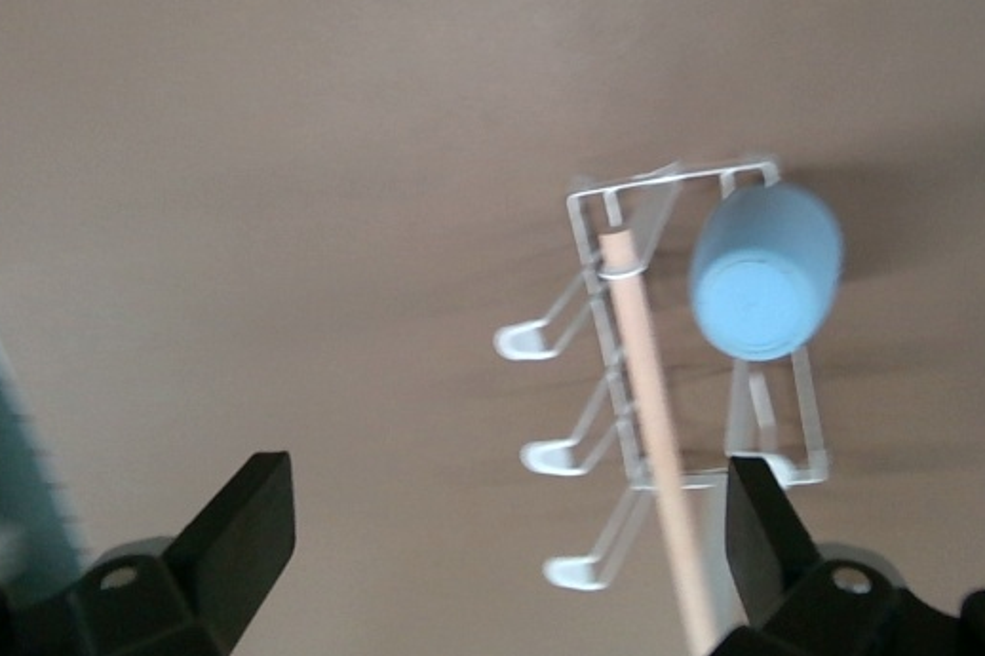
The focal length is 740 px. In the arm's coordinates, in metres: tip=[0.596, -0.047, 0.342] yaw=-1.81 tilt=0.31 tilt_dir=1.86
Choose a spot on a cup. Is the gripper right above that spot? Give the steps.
Cup: pixel (763, 274)
Spot straight below the gripper: (635, 273)
Error right in the image ≈ 0.054 m
Error up in the image ≈ -0.001 m
Image right, in the arm's axes = (cos(yaw), sin(yaw)) = (cos(-1.81), sin(-1.81)) = (-0.237, -0.972)
Image up, in the arm's axes = (-sin(yaw), cos(yaw)) = (0.972, -0.237)
Move = error right · image right + error up · image up = 0.054 · (-0.237, -0.972) + (-0.001) · (0.972, -0.237) = (-0.014, -0.052) m
New position = tip + move = (0.596, -0.047) + (-0.014, -0.052) = (0.582, -0.099) m
Distance to move = √((-0.014)² + (-0.052)²) = 0.054 m
Lined up (within 0.02 m)? 0.054 ≥ 0.02, so no
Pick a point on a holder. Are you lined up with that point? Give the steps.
Holder: pixel (647, 405)
Spot straight below the gripper: (635, 273)
Error right in the image ≈ 0.006 m
Error up in the image ≈ -0.064 m
Image right, in the arm's axes = (cos(yaw), sin(yaw)) = (cos(-1.81), sin(-1.81)) = (-0.237, -0.972)
Image up, in the arm's axes = (-sin(yaw), cos(yaw)) = (0.972, -0.237)
Move = error right · image right + error up · image up = 0.006 · (-0.237, -0.972) + (-0.064) · (0.972, -0.237) = (-0.064, 0.009) m
New position = tip + move = (0.596, -0.047) + (-0.064, 0.009) = (0.532, -0.038) m
Distance to move = √((-0.064)² + 0.009²) = 0.065 m
Lined up (within 0.02 m)? 0.065 ≥ 0.02, so no
